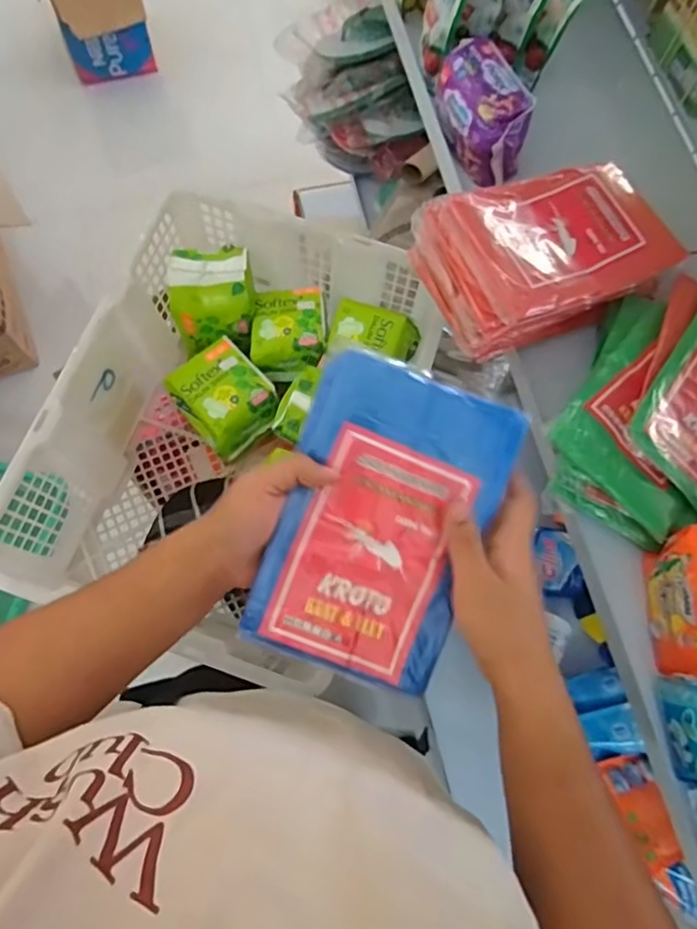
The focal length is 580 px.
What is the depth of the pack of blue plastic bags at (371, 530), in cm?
38.5
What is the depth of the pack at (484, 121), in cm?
61.3
